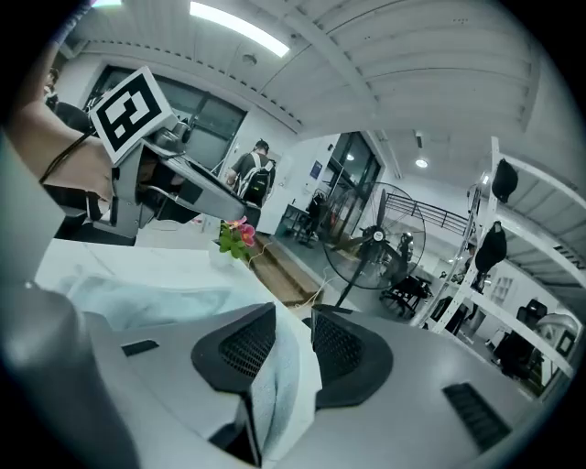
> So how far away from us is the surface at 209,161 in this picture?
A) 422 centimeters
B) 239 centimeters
B)
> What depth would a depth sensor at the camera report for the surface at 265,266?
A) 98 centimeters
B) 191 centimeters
B)
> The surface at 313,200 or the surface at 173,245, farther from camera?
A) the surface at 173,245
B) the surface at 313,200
B)
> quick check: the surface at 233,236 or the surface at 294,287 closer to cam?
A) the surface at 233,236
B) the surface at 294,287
A)
